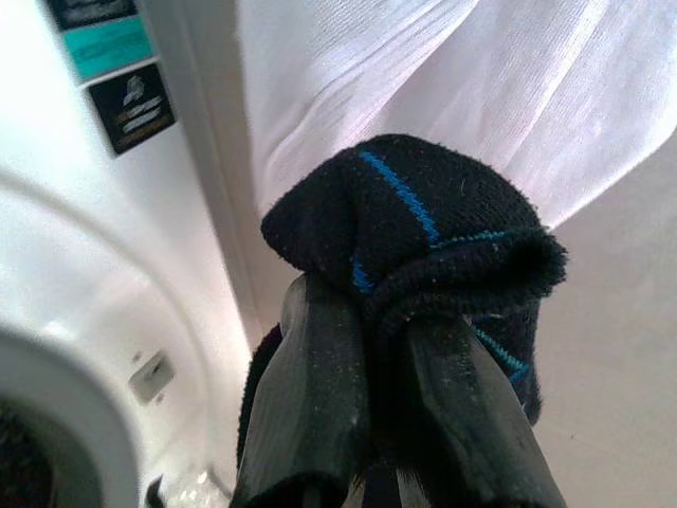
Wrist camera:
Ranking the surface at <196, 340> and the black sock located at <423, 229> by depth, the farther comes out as the surface at <196, 340>.
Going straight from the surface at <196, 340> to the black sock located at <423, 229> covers 28.6 centimetres.
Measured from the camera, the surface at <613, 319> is 25.4 centimetres away.
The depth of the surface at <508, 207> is 6.8 centimetres.
